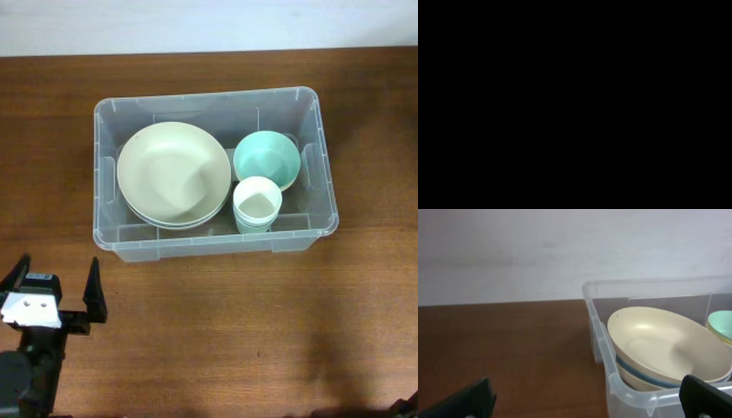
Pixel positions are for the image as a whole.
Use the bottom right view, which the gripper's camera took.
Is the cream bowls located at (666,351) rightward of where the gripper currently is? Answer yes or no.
Yes.

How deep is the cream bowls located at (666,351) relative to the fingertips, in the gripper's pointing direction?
About 24.0 centimeters.

